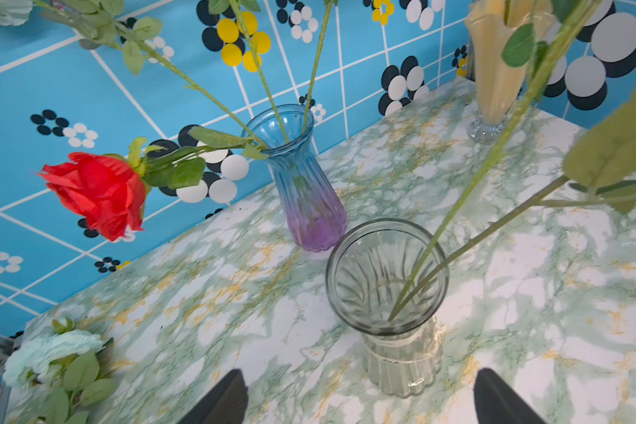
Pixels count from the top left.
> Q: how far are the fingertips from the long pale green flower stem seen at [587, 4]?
Approximately 20.0 cm.
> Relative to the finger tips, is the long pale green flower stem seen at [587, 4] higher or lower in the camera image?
Higher.
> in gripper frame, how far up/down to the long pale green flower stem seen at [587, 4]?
11.4 cm up.
